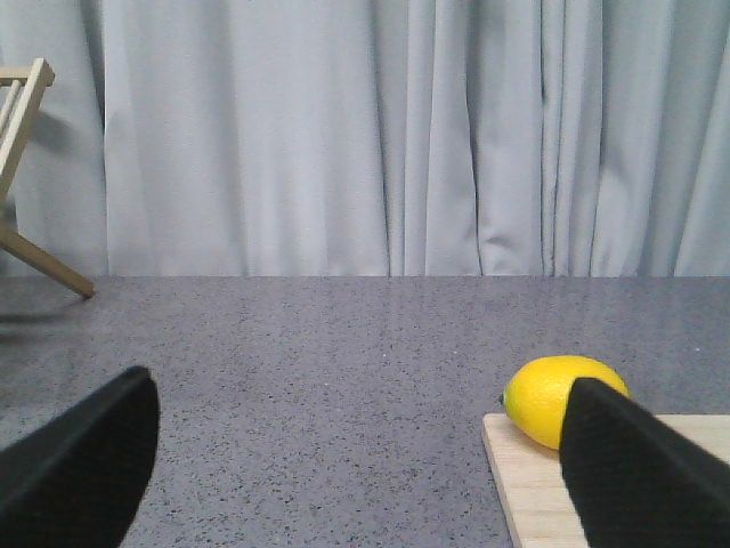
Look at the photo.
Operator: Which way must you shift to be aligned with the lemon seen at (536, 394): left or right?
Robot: Right.
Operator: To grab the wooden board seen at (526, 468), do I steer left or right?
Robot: Right.
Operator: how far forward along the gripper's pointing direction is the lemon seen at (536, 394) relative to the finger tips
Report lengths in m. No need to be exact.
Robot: Around 0.23 m.
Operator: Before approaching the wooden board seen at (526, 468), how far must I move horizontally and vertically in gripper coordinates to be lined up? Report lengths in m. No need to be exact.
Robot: Right 0.11 m, then down 0.21 m.
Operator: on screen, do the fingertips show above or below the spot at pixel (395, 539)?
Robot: Above.
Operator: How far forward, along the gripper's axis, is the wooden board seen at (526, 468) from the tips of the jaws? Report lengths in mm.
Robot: Around 216 mm.
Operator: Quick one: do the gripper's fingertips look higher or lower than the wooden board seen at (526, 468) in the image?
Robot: Higher.
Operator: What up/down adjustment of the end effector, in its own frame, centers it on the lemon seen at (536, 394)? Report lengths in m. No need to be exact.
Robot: Down 0.16 m.
